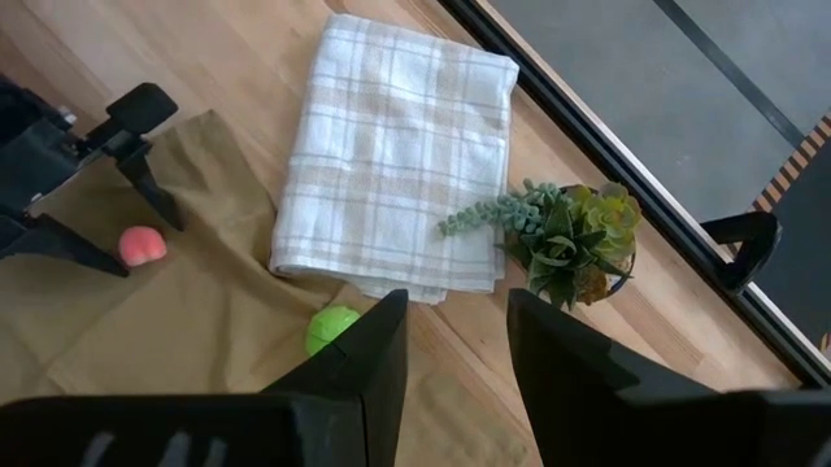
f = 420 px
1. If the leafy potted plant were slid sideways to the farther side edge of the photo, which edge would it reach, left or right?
Left
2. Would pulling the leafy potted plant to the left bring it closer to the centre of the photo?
Yes
